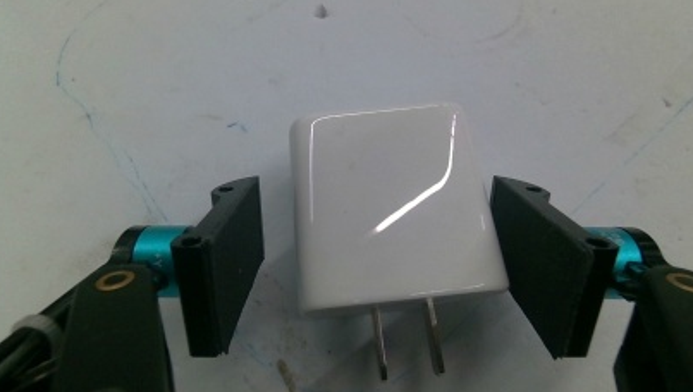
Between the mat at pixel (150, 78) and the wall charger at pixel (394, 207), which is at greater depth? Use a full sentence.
Depth comparison of the mat at pixel (150, 78) and the wall charger at pixel (394, 207): the farther is the mat.
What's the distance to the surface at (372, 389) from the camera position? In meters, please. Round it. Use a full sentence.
Measured from the camera, the surface at (372, 389) is 0.09 m away.
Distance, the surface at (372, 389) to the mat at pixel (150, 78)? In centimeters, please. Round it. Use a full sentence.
Going straight from the surface at (372, 389) to the mat at pixel (150, 78) covers 12 cm.
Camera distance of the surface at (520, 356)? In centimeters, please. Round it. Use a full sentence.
Looking through the camera, the surface at (520, 356) is about 10 cm away.
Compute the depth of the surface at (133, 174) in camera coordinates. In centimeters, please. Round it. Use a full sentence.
The camera sees the surface at (133, 174) at a depth of 12 cm.
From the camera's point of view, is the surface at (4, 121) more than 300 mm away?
No.
